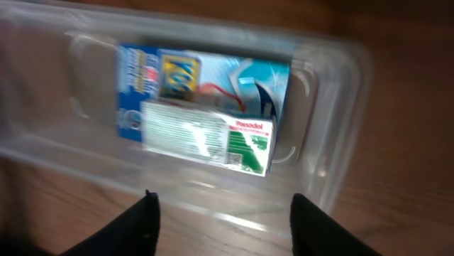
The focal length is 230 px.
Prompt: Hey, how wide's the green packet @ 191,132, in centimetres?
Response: 4.8 centimetres

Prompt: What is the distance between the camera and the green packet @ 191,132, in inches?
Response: 7.7 inches

